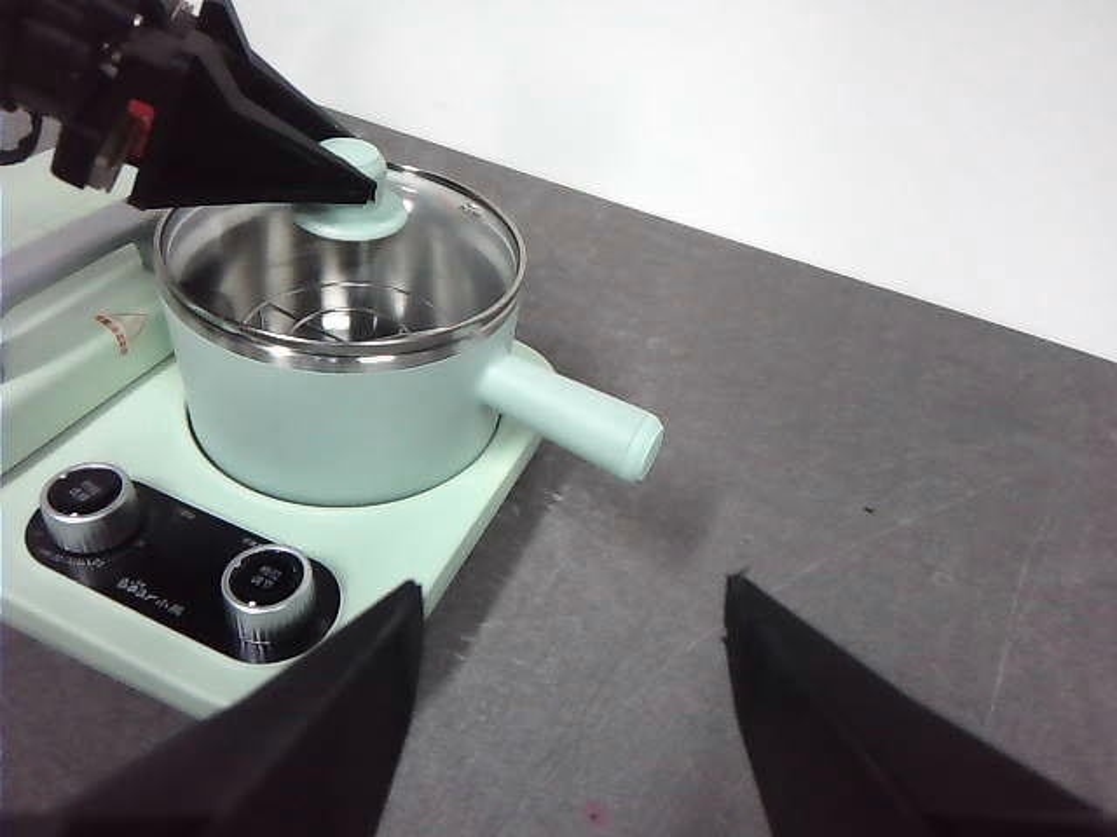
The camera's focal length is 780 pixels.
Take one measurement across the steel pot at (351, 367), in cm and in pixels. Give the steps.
Actual size ≈ 15.5 cm
Opposite edges: (392, 170), (422, 491)
Size in pixels = √((422 − 392)² + (491 − 170)²) = 322 px
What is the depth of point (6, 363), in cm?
33.4
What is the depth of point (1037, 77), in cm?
58.5
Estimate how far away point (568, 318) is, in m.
0.592
